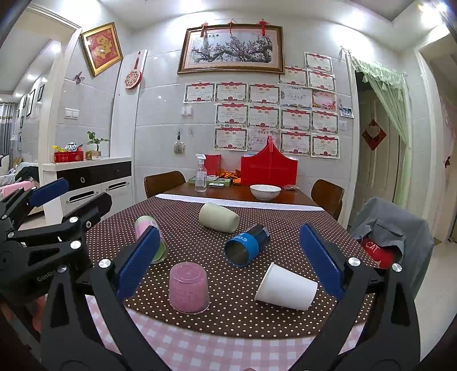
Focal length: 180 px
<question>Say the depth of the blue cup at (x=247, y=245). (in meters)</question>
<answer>about 0.341 m</answer>
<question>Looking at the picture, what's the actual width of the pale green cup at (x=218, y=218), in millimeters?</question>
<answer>about 75 mm</answer>
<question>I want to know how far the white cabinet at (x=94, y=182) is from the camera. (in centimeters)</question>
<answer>about 108.1 cm</answer>
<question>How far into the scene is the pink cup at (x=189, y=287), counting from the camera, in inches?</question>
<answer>about 8.1 in</answer>
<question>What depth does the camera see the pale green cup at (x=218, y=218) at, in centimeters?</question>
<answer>about 49.9 cm</answer>
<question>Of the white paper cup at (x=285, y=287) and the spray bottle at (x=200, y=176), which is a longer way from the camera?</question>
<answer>the spray bottle</answer>
